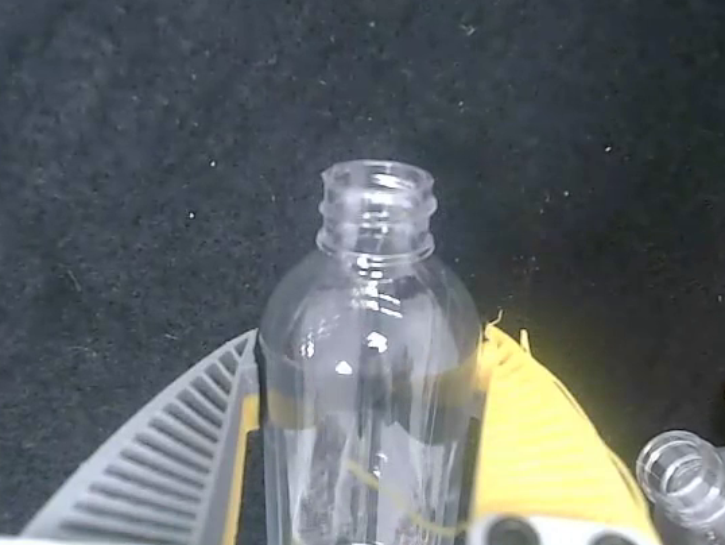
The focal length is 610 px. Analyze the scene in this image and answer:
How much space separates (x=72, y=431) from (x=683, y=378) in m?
0.154

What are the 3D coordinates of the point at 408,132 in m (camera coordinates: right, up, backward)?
(0.010, 0.030, -0.131)

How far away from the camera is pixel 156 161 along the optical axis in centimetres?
12.9

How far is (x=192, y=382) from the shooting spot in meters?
0.108

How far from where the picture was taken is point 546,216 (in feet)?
0.458

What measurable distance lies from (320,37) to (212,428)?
78mm

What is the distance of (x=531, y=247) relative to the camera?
14.2 centimetres

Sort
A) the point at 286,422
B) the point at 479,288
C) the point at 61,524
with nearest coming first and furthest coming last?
the point at 61,524
the point at 286,422
the point at 479,288

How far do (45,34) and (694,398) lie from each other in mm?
172

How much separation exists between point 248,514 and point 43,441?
0.180 ft

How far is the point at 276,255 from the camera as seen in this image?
5.44 inches

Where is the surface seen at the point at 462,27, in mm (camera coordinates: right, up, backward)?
(20, 49, -124)

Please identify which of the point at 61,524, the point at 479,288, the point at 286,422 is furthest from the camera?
the point at 479,288

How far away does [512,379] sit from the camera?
0.361ft

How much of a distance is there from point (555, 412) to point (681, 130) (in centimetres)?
7.3

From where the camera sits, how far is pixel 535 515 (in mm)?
82

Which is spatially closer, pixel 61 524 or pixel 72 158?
pixel 61 524

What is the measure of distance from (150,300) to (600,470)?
10.0 cm

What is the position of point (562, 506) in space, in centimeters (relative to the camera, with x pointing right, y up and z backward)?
(2.7, -3.2, -8.4)

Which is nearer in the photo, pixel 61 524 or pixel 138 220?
pixel 61 524

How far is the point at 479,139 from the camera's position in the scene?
132mm

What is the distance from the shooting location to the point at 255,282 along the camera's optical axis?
5.52 inches
